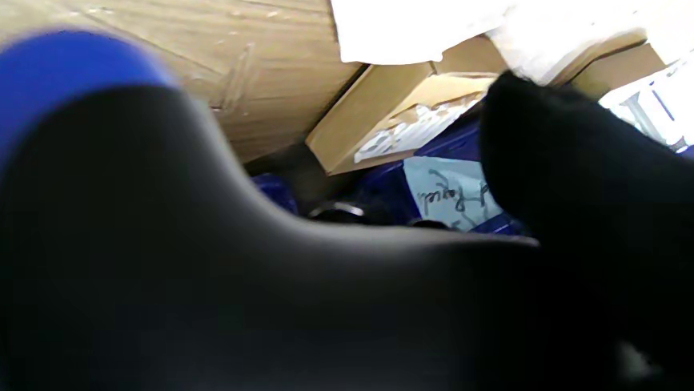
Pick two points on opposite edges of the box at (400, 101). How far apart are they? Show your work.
Physical span ≈ 14.2 cm
Edges: (321, 164), (484, 37)
Span in pixels = √((484 − 321)² + (164 − 37)²) = 207 px
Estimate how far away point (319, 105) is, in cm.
27.0
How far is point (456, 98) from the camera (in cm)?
29.1
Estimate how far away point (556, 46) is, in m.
0.40
